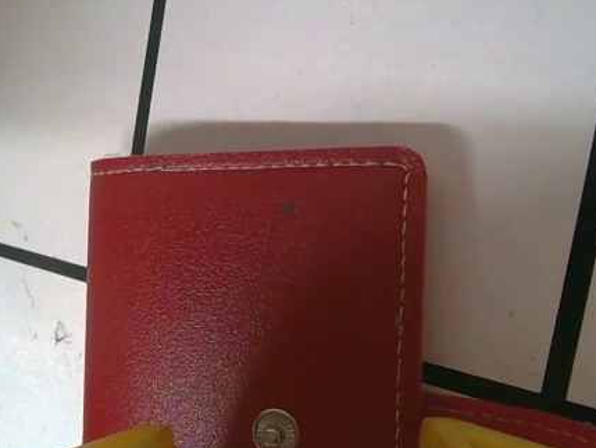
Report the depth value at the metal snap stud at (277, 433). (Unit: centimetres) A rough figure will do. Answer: 10 cm
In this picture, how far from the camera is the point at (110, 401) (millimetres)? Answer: 113 mm
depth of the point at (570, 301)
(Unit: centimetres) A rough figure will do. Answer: 9 cm
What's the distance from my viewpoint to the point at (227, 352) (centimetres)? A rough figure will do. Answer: 10 cm
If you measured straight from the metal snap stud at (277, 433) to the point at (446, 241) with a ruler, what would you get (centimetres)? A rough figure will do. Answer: 5 cm
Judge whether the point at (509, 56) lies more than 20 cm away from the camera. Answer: no
